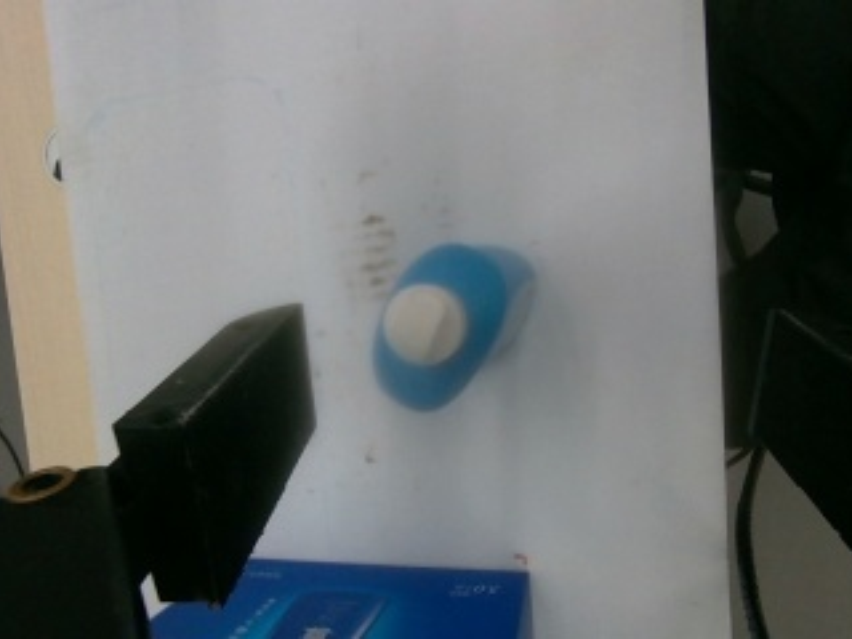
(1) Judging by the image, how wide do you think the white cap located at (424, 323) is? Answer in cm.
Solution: About 3.4 centimeters.
